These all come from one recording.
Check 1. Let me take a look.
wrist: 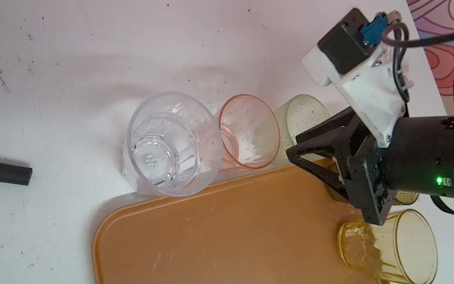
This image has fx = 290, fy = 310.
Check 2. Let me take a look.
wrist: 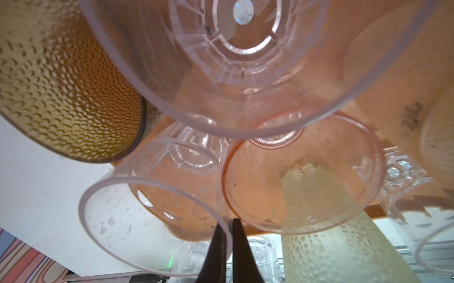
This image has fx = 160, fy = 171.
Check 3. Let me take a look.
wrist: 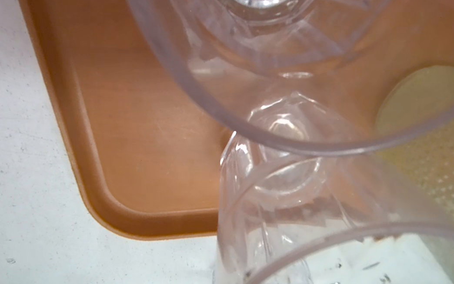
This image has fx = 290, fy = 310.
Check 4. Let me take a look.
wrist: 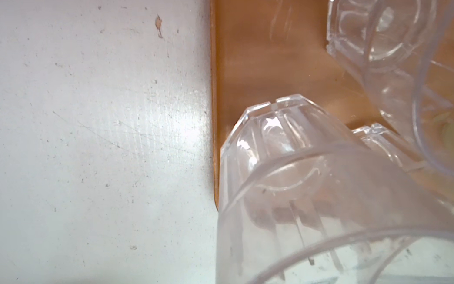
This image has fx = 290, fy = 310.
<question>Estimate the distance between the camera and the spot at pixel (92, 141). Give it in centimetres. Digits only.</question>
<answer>18.9</answer>
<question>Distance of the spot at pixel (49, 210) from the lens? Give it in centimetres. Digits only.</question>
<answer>21.0</answer>
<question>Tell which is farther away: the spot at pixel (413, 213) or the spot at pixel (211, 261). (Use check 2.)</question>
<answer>spot at pixel (413, 213)</answer>
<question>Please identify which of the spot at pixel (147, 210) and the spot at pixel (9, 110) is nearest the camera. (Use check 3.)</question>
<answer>spot at pixel (9, 110)</answer>
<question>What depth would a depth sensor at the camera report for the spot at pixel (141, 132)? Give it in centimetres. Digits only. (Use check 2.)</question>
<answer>6.8</answer>
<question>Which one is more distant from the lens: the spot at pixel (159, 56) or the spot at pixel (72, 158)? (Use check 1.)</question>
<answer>spot at pixel (159, 56)</answer>
